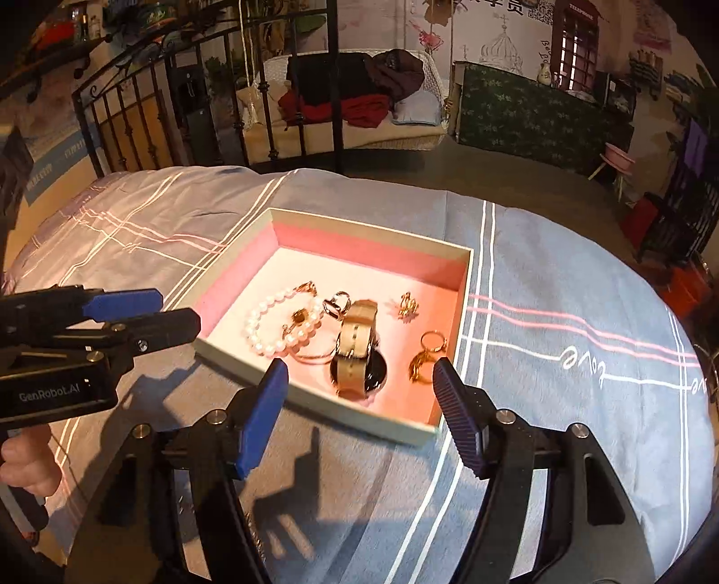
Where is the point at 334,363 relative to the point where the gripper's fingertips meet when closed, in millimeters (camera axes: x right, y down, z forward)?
(-18, 15, 61)

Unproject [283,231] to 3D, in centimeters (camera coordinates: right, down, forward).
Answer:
(-7.8, -6.0, 27.5)

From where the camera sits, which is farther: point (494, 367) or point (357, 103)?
point (357, 103)

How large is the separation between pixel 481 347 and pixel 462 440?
0.143 metres

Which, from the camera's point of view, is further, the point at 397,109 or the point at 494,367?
the point at 397,109

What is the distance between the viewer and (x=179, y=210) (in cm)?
39.4

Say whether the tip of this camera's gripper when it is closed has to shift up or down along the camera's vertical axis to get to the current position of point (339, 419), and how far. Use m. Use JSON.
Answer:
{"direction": "down", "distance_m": 0.045}

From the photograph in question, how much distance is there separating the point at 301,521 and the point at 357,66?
1.724m

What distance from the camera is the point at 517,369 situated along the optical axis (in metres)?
0.186

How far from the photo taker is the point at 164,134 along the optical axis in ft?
2.521

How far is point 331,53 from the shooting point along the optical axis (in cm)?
59.3

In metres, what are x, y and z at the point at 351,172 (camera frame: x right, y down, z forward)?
(-0.047, -0.721, 1.589)

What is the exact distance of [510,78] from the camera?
1.444 metres

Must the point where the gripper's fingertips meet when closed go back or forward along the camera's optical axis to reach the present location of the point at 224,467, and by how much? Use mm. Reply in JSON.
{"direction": "back", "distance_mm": 75}

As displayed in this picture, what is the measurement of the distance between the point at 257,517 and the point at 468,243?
31.6 centimetres

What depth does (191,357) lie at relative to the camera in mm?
202

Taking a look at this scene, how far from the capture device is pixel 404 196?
363mm

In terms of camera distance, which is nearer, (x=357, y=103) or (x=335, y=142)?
(x=335, y=142)

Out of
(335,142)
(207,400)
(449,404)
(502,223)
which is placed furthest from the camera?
(335,142)

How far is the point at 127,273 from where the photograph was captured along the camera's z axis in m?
0.290

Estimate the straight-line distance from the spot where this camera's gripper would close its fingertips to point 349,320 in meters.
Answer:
0.035

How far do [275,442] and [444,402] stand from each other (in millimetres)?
122

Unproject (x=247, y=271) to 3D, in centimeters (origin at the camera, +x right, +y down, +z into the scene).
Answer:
(-10.8, -1.8, 25.4)

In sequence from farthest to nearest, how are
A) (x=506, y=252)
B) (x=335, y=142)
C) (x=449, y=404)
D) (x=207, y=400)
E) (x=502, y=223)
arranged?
(x=335, y=142) → (x=502, y=223) → (x=506, y=252) → (x=207, y=400) → (x=449, y=404)

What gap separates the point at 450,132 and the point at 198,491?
2581mm

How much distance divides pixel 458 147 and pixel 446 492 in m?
2.363

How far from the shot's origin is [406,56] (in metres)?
1.221
